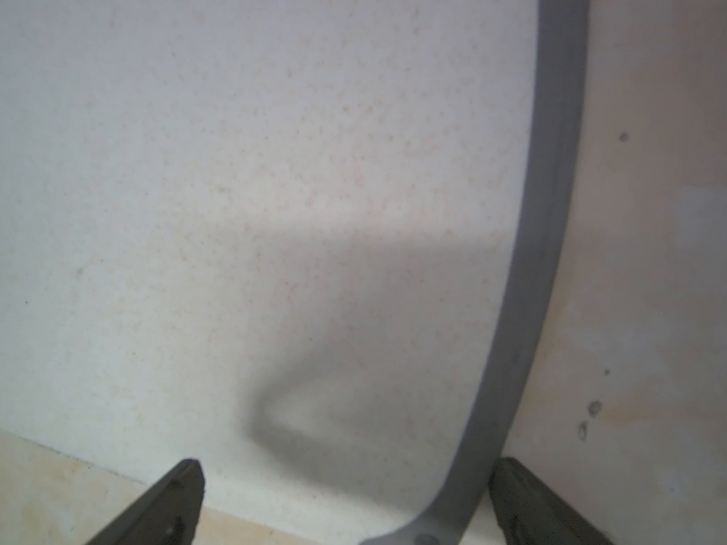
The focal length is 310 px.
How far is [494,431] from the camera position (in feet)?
0.29

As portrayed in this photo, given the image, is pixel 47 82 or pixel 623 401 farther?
pixel 47 82

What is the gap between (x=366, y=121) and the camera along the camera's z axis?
0.09 m

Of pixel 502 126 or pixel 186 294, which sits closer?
pixel 502 126

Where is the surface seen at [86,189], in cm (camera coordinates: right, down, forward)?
(-10.1, -2.8, 10.6)

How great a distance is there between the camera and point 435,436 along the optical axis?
0.09 m

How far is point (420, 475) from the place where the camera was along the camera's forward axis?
0.306ft

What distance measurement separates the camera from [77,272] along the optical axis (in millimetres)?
111

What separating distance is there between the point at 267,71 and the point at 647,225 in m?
0.11

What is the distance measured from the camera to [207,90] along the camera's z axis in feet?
0.31

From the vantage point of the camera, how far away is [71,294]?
113 millimetres

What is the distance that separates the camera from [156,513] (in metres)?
0.07

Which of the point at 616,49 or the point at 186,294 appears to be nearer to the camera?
the point at 616,49

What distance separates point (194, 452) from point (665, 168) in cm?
16.4

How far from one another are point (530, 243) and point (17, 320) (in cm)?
19.5

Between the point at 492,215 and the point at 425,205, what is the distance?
0.02 metres

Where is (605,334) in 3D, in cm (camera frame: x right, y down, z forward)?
(6.2, 1.5, 8.1)

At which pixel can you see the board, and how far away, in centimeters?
(246, 189), 9.5 centimeters
